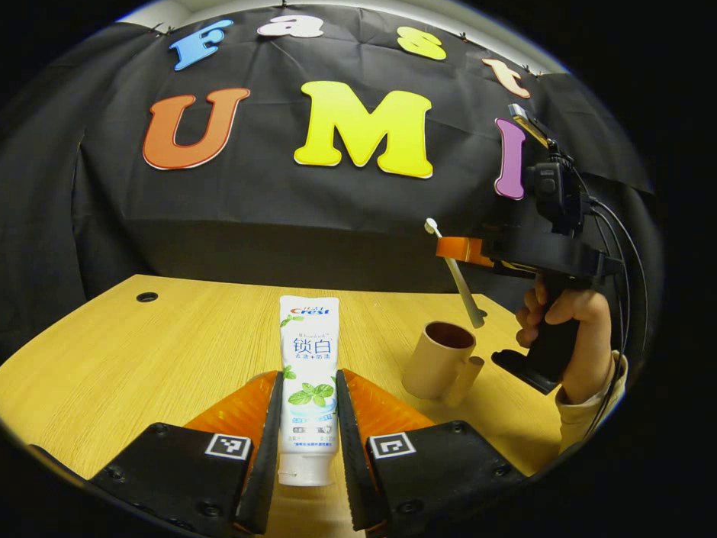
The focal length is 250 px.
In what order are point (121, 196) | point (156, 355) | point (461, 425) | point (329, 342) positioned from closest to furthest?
point (461, 425)
point (329, 342)
point (156, 355)
point (121, 196)

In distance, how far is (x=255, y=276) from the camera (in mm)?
553

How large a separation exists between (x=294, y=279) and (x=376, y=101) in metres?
0.574

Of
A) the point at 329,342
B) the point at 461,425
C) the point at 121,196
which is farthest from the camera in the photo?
the point at 121,196

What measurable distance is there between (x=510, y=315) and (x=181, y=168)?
0.966 meters

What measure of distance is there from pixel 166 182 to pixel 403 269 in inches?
25.65

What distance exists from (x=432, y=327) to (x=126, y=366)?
0.412m

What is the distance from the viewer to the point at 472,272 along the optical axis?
690mm

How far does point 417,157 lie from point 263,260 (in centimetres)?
48.7

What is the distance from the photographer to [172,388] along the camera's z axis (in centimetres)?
19.3

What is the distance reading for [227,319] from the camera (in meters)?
0.386

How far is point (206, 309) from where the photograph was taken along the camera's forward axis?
0.401 m

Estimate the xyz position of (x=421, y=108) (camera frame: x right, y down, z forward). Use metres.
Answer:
(0.200, -0.487, 0.514)

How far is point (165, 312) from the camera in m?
0.347

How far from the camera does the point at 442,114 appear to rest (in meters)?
0.530

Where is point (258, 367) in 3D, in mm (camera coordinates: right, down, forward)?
(-130, 153, 284)

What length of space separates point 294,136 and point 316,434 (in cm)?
60.7

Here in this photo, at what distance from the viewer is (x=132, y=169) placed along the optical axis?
358mm

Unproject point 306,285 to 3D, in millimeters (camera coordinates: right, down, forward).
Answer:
(-129, 45, 595)

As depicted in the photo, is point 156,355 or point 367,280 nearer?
point 156,355

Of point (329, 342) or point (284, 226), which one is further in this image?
point (284, 226)

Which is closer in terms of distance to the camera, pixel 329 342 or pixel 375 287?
pixel 329 342

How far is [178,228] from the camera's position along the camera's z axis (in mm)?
451
